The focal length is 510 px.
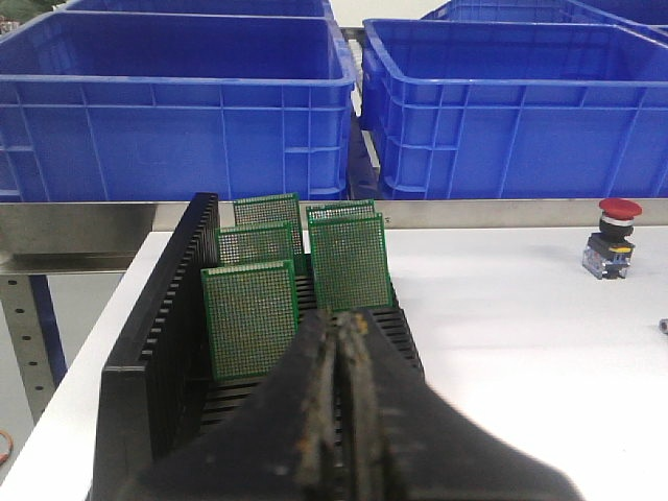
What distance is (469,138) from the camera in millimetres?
590

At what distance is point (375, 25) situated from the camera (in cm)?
80.9

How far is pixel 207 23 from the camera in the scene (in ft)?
2.578

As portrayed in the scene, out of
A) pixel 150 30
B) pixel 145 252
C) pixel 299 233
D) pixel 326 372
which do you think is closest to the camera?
pixel 326 372

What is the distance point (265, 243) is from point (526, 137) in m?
0.355

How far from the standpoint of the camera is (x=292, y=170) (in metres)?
0.596

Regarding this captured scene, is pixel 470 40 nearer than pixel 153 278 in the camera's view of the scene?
No

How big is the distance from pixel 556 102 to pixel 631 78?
322 mm

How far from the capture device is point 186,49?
804 millimetres

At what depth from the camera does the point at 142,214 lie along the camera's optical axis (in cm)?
59.7

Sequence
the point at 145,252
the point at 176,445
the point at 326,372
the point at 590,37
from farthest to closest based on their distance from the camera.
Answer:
the point at 590,37 → the point at 145,252 → the point at 176,445 → the point at 326,372

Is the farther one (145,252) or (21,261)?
(21,261)

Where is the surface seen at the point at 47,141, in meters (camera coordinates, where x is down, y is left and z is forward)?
(-0.092, 0.306, 0.550)

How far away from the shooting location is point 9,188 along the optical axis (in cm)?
58.0

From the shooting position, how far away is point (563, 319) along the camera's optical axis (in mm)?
459

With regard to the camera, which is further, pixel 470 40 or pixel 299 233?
pixel 470 40

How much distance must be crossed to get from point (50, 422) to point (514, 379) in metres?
0.324

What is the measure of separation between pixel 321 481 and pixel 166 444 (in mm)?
254

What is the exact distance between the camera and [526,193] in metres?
0.639

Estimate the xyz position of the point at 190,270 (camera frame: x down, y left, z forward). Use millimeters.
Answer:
(29, 96, 341)

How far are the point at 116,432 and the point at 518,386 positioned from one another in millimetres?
273

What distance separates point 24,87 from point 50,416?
1.106 ft

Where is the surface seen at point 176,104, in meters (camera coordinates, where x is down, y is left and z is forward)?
(-0.128, 0.166, 0.539)
